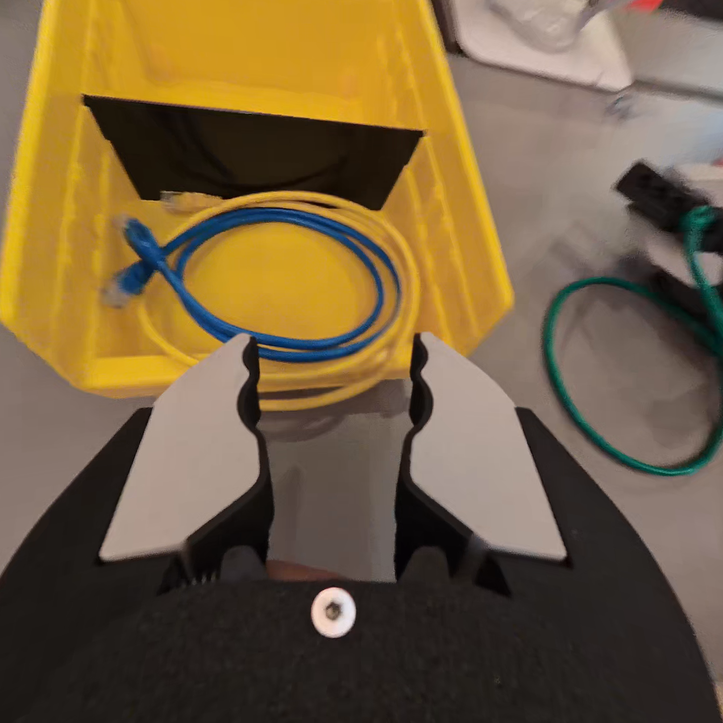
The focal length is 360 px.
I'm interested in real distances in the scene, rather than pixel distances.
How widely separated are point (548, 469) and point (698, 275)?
0.849 ft

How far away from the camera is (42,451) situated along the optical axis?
19.3cm

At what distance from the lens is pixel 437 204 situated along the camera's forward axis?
0.226 metres

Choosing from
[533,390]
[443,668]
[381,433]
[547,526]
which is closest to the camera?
[443,668]

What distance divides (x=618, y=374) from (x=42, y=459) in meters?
0.415

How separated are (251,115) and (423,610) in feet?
0.809

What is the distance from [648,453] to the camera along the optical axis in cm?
29.6

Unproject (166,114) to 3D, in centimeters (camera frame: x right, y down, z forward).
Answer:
(-11.0, -13.8, 19.6)

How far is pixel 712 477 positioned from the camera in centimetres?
30.4

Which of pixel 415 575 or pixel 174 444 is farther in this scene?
pixel 174 444

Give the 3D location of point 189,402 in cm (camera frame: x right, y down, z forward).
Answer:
(-4.4, 1.1, 8.9)

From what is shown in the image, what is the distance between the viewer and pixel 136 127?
7.82 inches

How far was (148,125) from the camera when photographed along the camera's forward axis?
0.654ft

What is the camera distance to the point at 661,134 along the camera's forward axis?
0.451 m

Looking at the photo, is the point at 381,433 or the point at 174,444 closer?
the point at 174,444

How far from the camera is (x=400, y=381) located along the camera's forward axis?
0.263 metres

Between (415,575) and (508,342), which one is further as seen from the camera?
(508,342)

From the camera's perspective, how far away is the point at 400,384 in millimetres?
263

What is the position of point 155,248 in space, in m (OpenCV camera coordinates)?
(-0.116, -0.063, 0.194)

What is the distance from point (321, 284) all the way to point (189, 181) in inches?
4.47

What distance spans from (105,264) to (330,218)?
15.4cm

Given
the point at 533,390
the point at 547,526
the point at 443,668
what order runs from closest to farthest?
1. the point at 443,668
2. the point at 547,526
3. the point at 533,390

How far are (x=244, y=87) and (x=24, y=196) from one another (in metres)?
0.253
